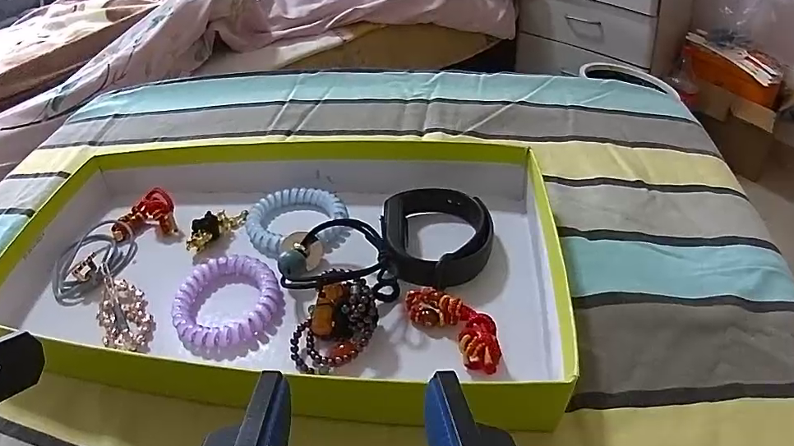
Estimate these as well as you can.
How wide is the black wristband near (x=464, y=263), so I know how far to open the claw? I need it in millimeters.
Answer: 51
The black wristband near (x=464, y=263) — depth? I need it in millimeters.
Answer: 219
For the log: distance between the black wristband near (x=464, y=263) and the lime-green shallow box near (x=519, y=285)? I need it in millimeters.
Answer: 30
